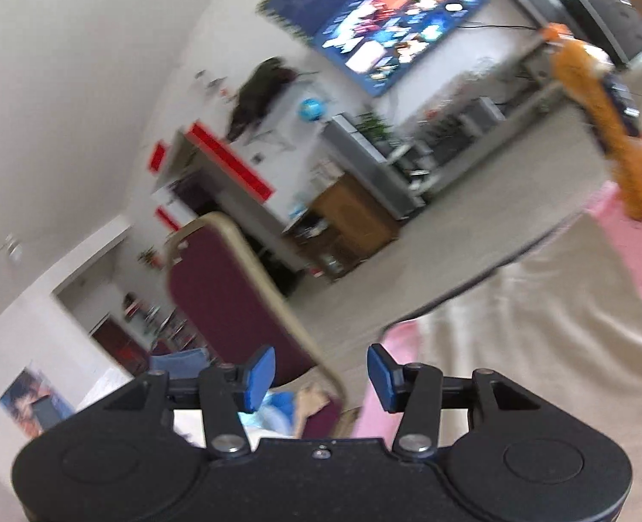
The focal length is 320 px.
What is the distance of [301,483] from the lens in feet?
0.143

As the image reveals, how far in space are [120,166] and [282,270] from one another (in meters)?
2.375

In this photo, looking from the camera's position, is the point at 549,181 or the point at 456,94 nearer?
the point at 549,181

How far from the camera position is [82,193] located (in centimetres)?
263.7

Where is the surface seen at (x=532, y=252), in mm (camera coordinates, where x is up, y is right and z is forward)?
(19, 355, 451)

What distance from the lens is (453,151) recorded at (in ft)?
6.460

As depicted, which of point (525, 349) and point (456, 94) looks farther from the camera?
point (456, 94)

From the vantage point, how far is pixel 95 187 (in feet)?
9.170

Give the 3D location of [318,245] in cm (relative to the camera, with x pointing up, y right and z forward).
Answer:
(12.5, -2.3, 259.0)

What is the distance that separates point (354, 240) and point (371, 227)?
0.593ft

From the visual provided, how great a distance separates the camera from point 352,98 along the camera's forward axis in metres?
2.127

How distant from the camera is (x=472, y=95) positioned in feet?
5.618

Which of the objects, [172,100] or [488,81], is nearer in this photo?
[488,81]

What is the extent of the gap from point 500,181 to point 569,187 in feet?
1.937

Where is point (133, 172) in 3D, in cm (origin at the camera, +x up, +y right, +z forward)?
(109.5, -226.7, 328.5)

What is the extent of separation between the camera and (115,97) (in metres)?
2.076

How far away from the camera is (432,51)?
1708 mm

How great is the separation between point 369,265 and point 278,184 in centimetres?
109.2

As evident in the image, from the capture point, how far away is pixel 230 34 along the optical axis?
6.816ft

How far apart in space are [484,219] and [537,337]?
129.2 cm

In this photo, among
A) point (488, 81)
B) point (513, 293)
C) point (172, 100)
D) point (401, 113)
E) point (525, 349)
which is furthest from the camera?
point (172, 100)

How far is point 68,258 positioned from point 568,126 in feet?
15.934

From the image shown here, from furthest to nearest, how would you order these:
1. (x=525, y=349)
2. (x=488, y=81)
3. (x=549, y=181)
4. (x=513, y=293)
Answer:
(x=488, y=81) > (x=549, y=181) > (x=513, y=293) > (x=525, y=349)
